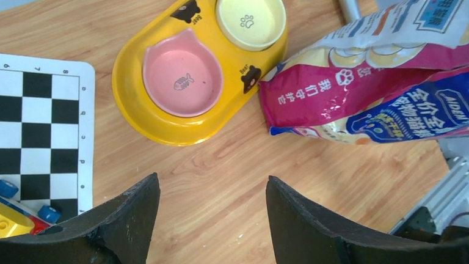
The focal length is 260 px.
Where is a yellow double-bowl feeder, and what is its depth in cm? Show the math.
Pixel: (193, 63)
Edge pixels: (159, 15), (246, 102)
Size in pixels = √((246 − 159)² + (102 − 15)²) = 123 px
Actual size ≈ 20.6 cm
Distance from the camera = focal length × actual size ÷ size in pixels = 260 × 20.6 ÷ 123 = 43.5 cm
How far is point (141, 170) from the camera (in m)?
0.428
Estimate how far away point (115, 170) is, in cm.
41.4
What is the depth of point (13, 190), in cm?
35.5
